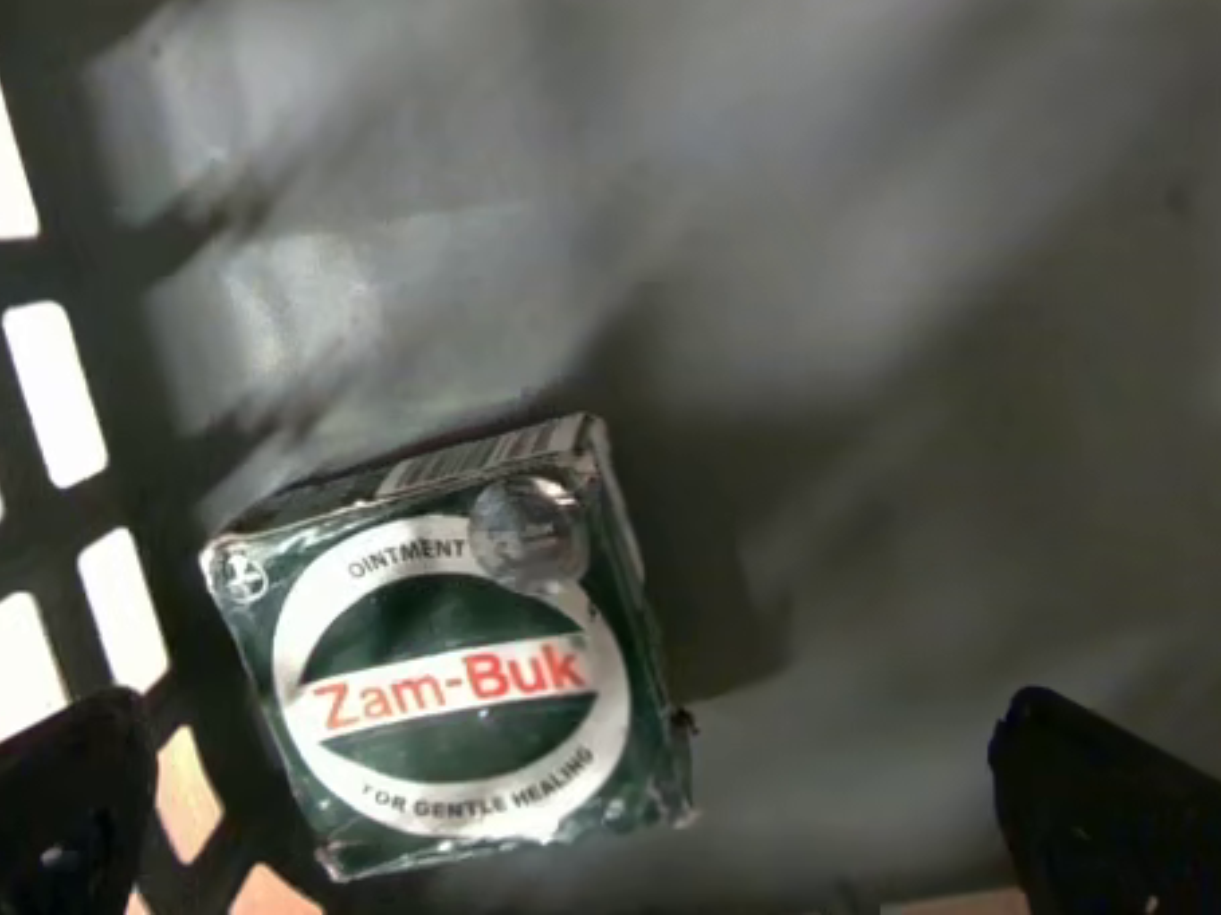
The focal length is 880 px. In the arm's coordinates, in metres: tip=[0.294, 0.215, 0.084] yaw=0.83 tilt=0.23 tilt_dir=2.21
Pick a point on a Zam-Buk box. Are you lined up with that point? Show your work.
Zam-Buk box: pixel (454, 658)
Going straight down, the gripper lands at: (547, 607)
Offset right in the picture ≈ -0.014 m
Offset up in the picture ≈ -0.010 m
Picture right, in the arm's axes = (cos(yaw), sin(yaw)) = (cos(0.83), sin(0.83)) = (0.675, 0.738)
Picture up, in the arm's axes = (-sin(yaw), cos(yaw)) = (-0.738, 0.675)
Move = offset right × picture right + offset up × picture up = -0.014 × (0.675, 0.738) + (-0.010) × (-0.738, 0.675) = (-0.002, -0.017) m
New position = tip + move = (0.294, 0.215) + (-0.002, -0.017) = (0.292, 0.198) m
Length of the move = √((-0.002)² + (-0.017)²) = 0.017 m
Lined up (within 0.02 m)? 0.017 < 0.02, so yes
